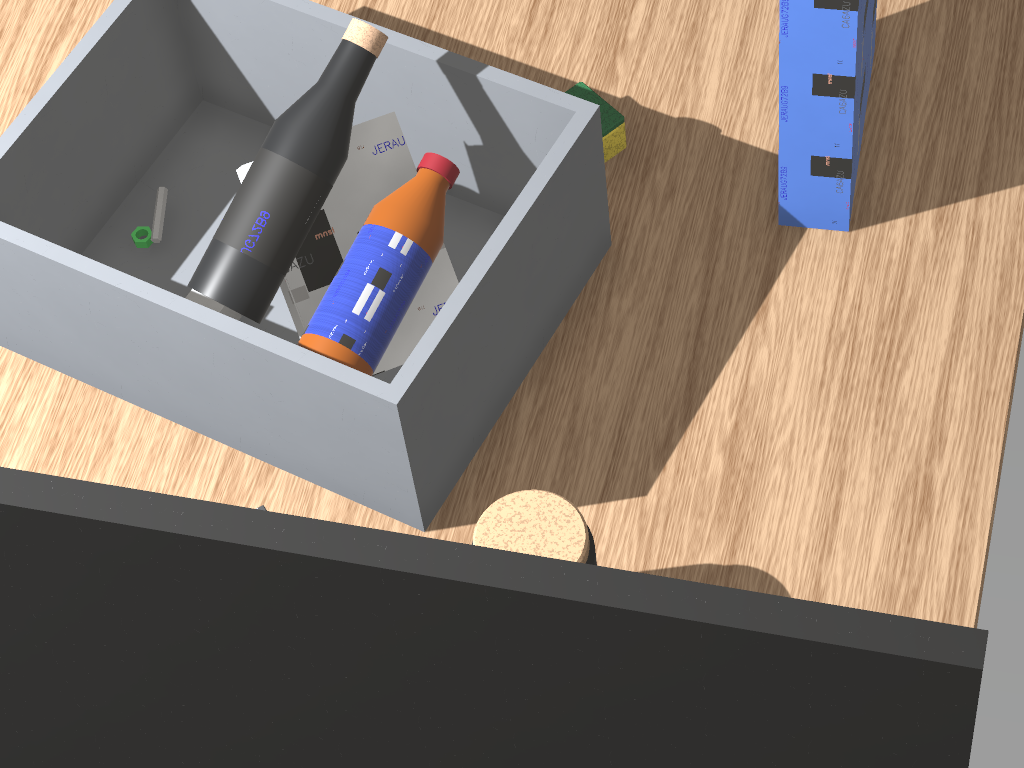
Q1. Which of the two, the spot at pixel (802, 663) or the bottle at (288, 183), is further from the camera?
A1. The bottle at (288, 183) is farther.

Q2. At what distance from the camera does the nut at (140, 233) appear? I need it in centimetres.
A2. It's about 204 centimeters away.

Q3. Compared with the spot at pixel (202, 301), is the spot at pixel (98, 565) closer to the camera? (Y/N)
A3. Y

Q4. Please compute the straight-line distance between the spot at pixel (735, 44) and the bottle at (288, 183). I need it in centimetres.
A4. Looks like 49 centimeters.

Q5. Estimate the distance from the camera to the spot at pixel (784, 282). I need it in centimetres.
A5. Its depth is about 196 centimeters.

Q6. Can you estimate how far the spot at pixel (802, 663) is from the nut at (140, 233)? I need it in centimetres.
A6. About 104 centimeters, straight-line.

